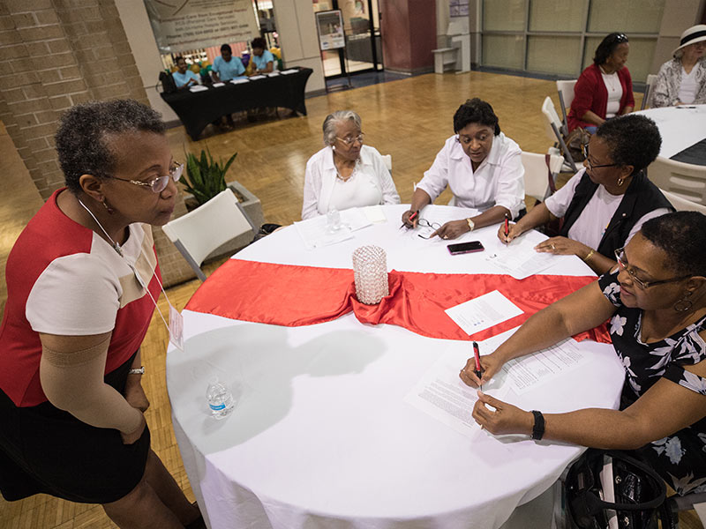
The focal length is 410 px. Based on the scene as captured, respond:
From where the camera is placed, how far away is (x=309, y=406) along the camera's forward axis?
1295 mm

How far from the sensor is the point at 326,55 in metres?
14.6

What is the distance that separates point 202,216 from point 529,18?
1026 cm

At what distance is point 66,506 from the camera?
1997 millimetres

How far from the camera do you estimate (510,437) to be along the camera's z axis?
1.15 metres

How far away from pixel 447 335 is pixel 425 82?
33.2 ft

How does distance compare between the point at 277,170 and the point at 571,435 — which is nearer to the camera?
the point at 571,435

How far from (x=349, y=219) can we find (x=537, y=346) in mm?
1328

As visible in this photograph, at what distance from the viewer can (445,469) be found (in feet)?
3.55

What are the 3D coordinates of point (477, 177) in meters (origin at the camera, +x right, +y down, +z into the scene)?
(0.80, -0.55, 2.64)

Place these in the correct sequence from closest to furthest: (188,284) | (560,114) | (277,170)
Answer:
1. (188,284)
2. (277,170)
3. (560,114)

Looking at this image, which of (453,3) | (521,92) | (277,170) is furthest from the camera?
(453,3)

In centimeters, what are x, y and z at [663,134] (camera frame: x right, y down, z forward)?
(249, -105, 332)

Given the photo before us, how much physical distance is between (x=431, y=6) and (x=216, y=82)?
6.25m

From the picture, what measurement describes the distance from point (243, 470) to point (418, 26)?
475 inches

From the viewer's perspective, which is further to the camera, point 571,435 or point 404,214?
point 404,214

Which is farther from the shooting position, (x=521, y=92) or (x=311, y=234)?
(x=521, y=92)

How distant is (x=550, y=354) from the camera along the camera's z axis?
56.1 inches

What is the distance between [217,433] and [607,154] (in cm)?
195

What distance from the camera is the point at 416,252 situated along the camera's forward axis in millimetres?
2055

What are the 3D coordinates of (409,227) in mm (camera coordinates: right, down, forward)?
(307, -201, 2268)

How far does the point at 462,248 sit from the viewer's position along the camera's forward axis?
203cm

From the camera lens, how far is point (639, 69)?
795 cm
